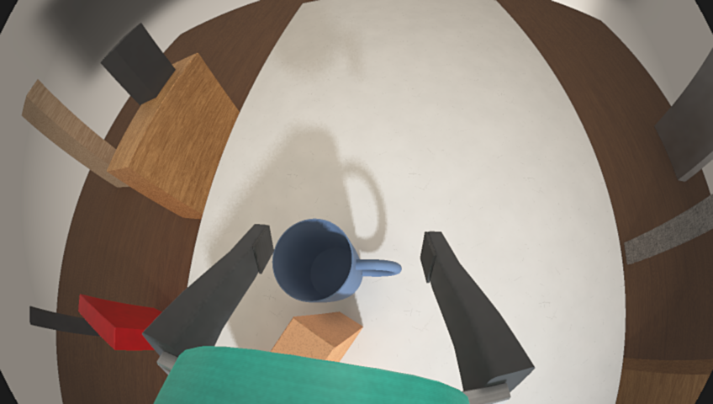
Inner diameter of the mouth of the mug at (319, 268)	7.4 centimetres
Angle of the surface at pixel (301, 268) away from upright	3 degrees
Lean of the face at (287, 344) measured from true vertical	90 degrees
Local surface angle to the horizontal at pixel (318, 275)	0 degrees
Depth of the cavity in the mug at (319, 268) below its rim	9.7 centimetres
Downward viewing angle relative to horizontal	65 degrees
